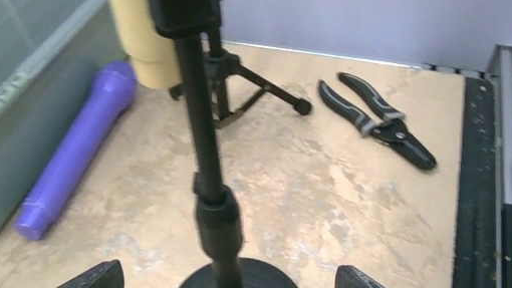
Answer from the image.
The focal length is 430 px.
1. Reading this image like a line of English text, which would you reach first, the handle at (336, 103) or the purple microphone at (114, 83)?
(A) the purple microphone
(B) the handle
A
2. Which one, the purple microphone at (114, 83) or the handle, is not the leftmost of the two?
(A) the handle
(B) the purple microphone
A
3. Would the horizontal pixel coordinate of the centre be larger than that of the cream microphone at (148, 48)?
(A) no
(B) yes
B
